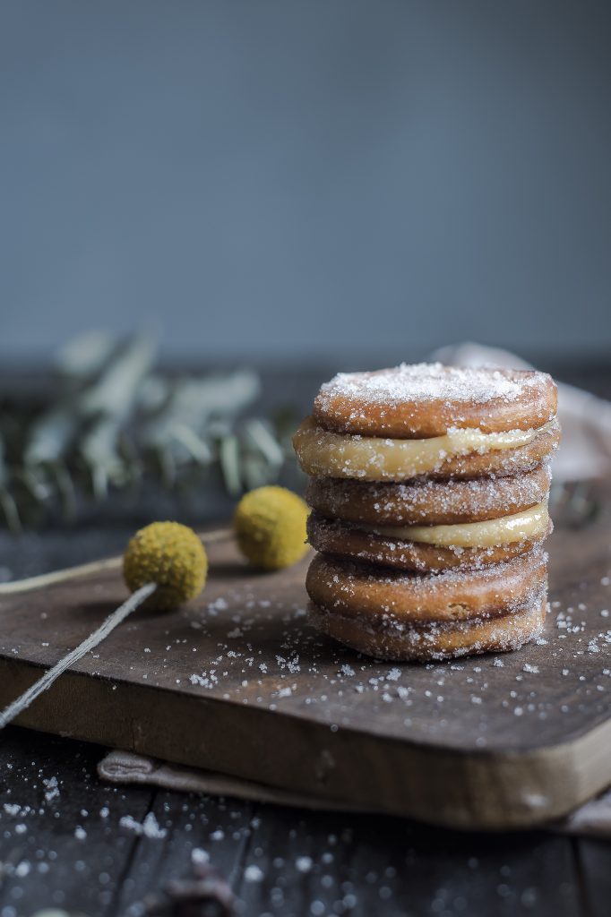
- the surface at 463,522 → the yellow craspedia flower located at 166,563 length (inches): 3
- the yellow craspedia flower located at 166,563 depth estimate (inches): 16
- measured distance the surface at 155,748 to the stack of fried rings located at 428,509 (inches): 3
